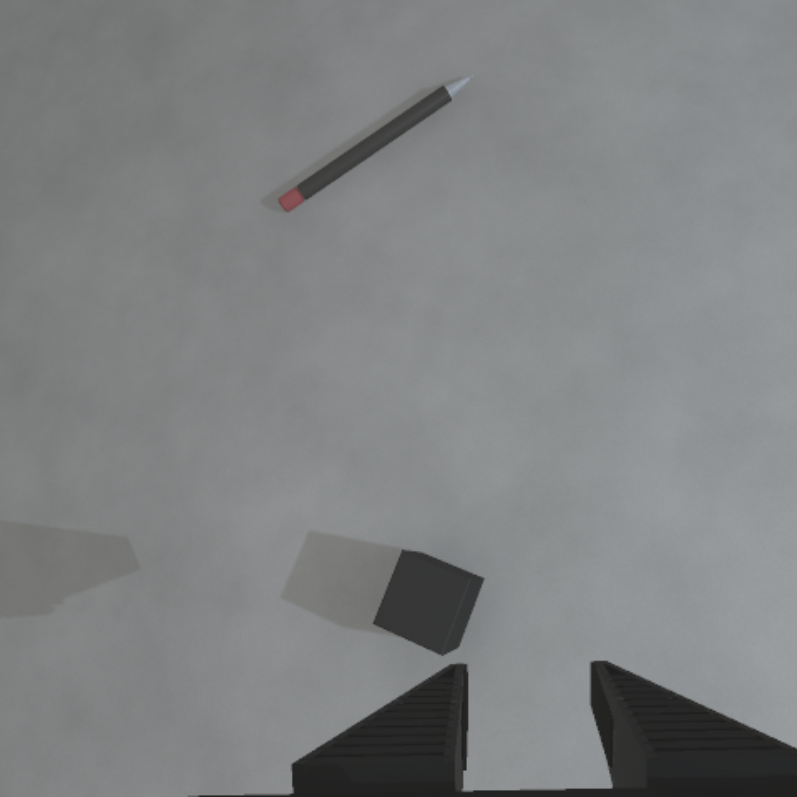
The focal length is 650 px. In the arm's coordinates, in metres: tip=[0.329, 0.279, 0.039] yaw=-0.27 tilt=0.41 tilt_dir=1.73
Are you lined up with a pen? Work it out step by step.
Pen: at (371, 145)
Spot straight below the gripper: (560, 639)
Error right in the image ≈ -0.084 m
Error up in the image ≈ 0.239 m
Image right, in the arm's axes = (cos(yaw), sin(yaw)) = (cos(-0.27), sin(-0.27)) = (0.964, -0.267)
Image up, in the arm's axes = (-sin(yaw), cos(yaw)) = (0.267, 0.964)
Move = error right × image right + error up × image up = -0.084 × (0.964, -0.267) + 0.239 × (0.267, 0.964) = (-0.017, 0.253) m
New position = tip + move = (0.329, 0.279) + (-0.017, 0.253) = (0.312, 0.532) m
Length of the move = √((-0.017)² + 0.253²) = 0.254 m
Lined up (within 0.02 m)? 0.254 ≥ 0.02, so no
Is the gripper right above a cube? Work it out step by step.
Cube: at (429, 601)
Spot straight below the gripper: (560, 639)
Error right in the image ≈ -0.046 m
Error up in the image ≈ 0.016 m
Image right, in the arm's axes = (cos(yaw), sin(yaw)) = (cos(-0.27), sin(-0.27)) = (0.964, -0.267)
Image up, in the arm's axes = (-sin(yaw), cos(yaw)) = (0.267, 0.964)
Move = error right × image right + error up × image up = -0.046 × (0.964, -0.267) + 0.016 × (0.267, 0.964) = (-0.040, 0.028) m
New position = tip + move = (0.329, 0.279) + (-0.040, 0.028) = (0.289, 0.307) m
Length of the move = √((-0.040)² + 0.028²) = 0.049 m
Lined up (within 0.02 m)? 0.049 ≥ 0.02, so no
